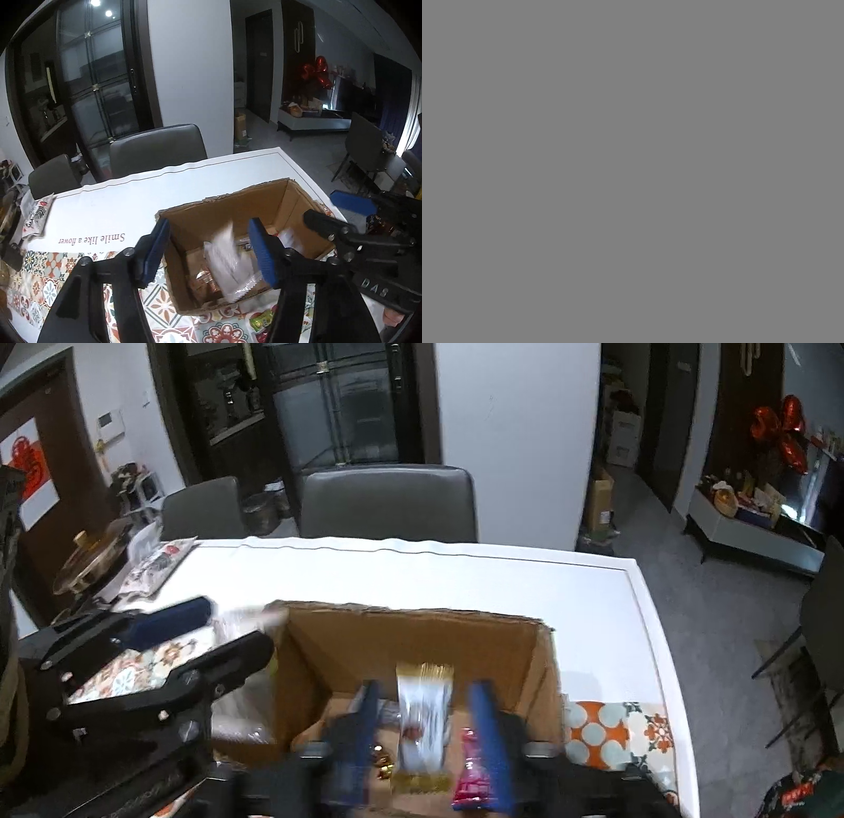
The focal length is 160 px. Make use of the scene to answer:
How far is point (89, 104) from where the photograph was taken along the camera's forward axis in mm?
979

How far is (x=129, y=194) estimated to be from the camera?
0.474 metres

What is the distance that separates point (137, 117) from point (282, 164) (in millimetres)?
1167

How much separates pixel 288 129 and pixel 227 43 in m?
1.682

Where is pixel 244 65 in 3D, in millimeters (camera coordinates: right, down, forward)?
(737, -2407, 2735)

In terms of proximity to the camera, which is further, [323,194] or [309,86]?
[309,86]

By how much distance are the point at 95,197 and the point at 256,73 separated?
3.208 meters

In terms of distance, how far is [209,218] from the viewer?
263 millimetres

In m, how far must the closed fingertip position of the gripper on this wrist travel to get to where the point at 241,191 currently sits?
0.131

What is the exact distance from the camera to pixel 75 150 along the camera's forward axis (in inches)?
69.64

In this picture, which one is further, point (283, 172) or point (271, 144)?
point (271, 144)

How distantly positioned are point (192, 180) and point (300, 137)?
2.383 meters

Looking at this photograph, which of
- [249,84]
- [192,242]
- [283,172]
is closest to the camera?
[192,242]

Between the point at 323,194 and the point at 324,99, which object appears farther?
the point at 324,99

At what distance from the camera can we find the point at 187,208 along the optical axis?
9.22 inches

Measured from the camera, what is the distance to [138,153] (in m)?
0.563

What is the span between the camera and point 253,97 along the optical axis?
2936mm

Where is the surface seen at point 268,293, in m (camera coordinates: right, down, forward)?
(0.116, 0.222, 0.244)

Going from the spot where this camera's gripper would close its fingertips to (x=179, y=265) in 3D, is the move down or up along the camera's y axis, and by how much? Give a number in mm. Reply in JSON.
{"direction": "down", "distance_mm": 115}

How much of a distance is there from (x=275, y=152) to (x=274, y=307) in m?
0.545

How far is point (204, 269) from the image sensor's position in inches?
11.35

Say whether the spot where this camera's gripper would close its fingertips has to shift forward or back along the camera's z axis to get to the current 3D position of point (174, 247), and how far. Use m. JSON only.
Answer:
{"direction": "forward", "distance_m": 0.149}

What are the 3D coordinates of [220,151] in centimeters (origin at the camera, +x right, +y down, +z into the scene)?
(10.5, -26.7, 152.0)

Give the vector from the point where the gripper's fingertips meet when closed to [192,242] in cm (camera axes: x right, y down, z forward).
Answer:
(-3.4, 9.0, 17.1)

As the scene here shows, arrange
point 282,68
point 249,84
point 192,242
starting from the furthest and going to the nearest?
1. point 249,84
2. point 282,68
3. point 192,242

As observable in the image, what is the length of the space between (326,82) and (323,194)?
2.348m

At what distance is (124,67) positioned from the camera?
0.898 meters
